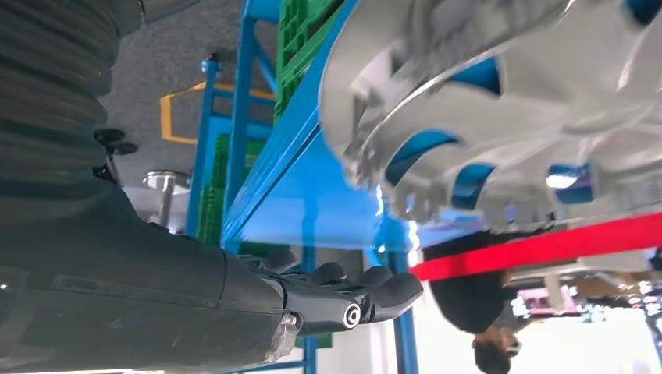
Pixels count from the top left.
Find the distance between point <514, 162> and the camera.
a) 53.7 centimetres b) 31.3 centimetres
b
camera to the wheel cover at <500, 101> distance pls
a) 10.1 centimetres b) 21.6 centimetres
b
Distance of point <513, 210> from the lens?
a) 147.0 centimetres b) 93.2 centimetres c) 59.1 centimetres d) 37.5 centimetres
d
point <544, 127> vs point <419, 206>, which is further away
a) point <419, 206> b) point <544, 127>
a
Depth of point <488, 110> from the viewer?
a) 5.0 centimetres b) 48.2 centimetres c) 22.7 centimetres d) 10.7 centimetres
c
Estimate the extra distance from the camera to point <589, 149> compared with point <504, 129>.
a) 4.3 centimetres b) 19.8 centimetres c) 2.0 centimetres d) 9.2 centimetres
a
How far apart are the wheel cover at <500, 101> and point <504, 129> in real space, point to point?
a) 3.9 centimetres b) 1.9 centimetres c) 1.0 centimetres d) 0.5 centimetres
a
